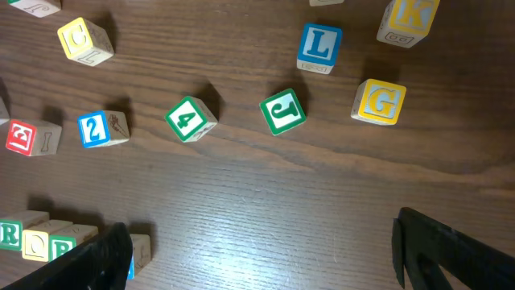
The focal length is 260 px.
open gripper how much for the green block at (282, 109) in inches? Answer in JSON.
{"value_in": 1.2}
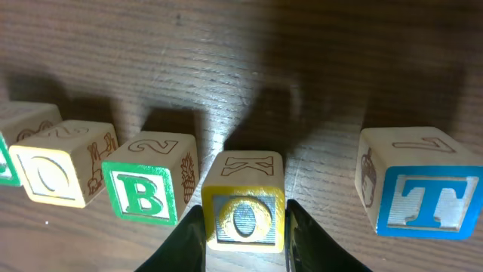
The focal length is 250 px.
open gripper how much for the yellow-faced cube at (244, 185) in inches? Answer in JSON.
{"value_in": 1.2}
